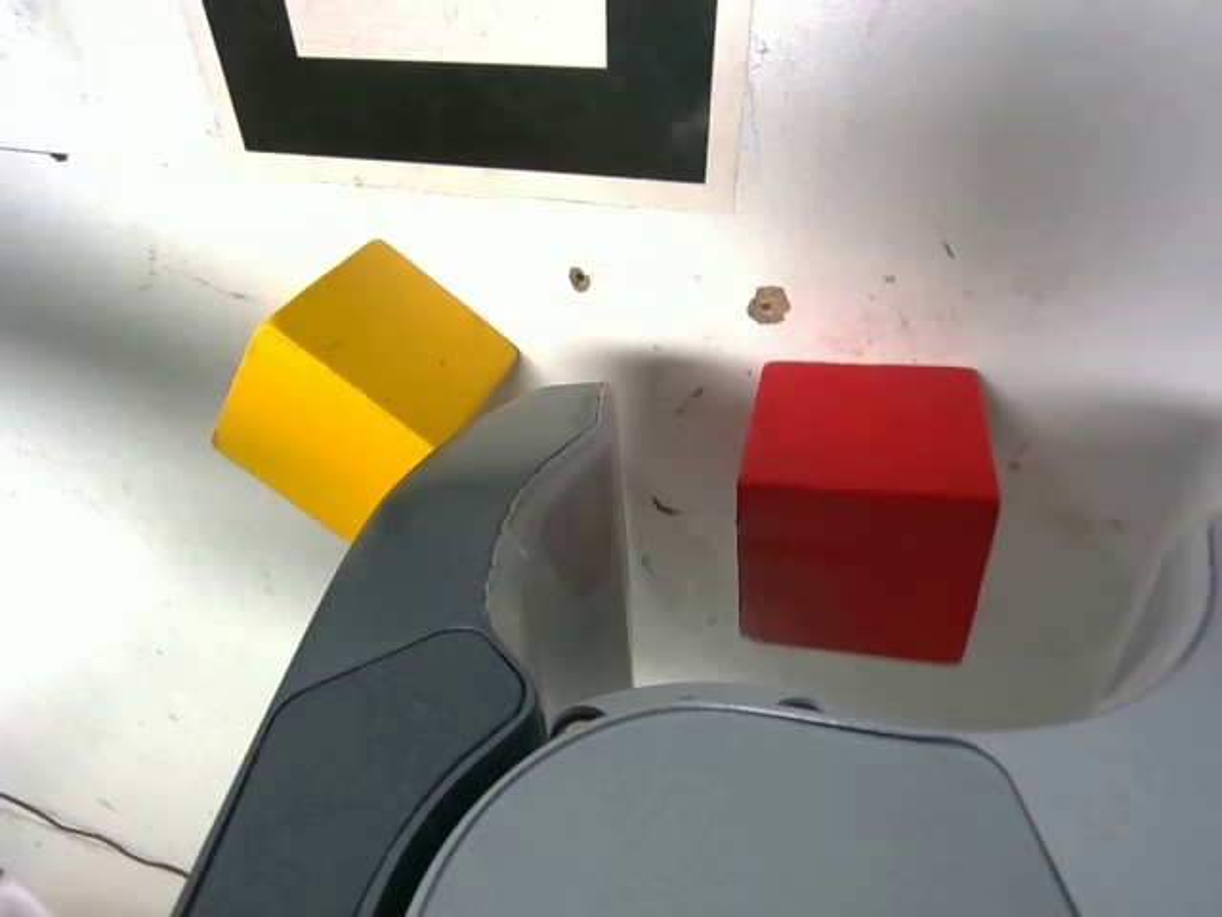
Q: In a Ken Burns effect going from the red cube at 867,478 to the yellow cube at 375,363, does the view drift right or left?
A: left
Q: Wiping the photo from its right edge toward its left edge, which gets reached sooner, the black strip or the yellow cube at 375,363?
A: the black strip
Q: If paint floods the photo upward from the bottom, does the black strip stay clear of it longer than the yellow cube at 375,363?
A: yes
Q: If this image had been mistakenly mirrored left-to-right, on which side of the black strip would the red cube at 867,478 appear, right or left?
A: left
